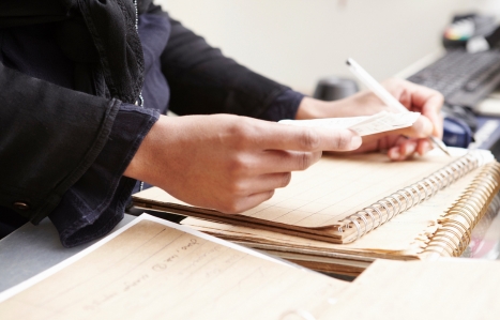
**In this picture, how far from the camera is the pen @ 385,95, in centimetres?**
About 75.2 centimetres

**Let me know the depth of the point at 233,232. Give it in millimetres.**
About 577 millimetres

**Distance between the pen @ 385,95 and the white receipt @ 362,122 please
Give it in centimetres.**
About 19.2 centimetres

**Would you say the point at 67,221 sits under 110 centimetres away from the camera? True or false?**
True

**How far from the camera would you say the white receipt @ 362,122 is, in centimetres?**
About 56.9 centimetres

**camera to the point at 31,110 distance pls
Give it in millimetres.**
About 559 millimetres

